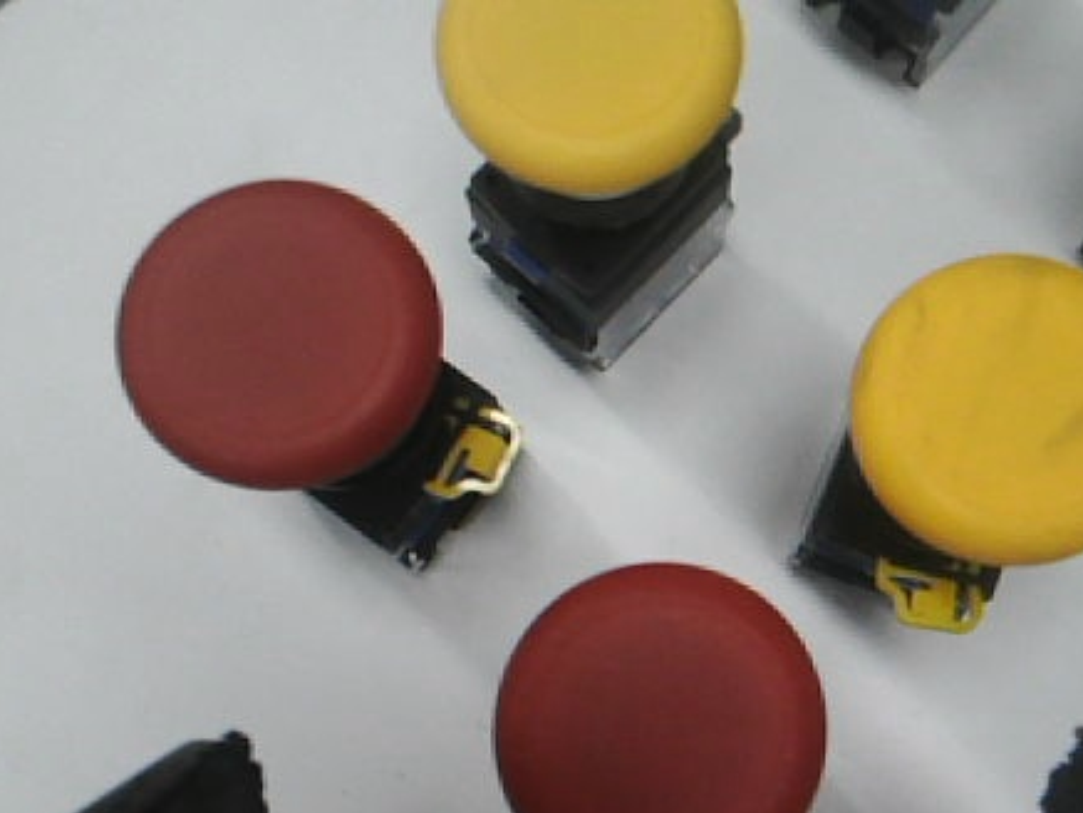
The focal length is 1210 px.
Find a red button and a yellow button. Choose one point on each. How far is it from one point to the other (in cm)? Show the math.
Red button: pixel (662, 700), depth ≈ 13.8 cm
Yellow button: pixel (591, 97), depth ≈ 14.8 cm
Gap in the image plane ≈ 7.3 cm
Depth gap = 14.8 − 13.8 = 1.0 cm
Distance = √(gap in the image plane² + depth gap²) = √(7.3² + 1.0²) = 7.4 cm
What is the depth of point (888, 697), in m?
0.213
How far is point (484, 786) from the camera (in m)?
0.210
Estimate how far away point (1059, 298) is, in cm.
14.6
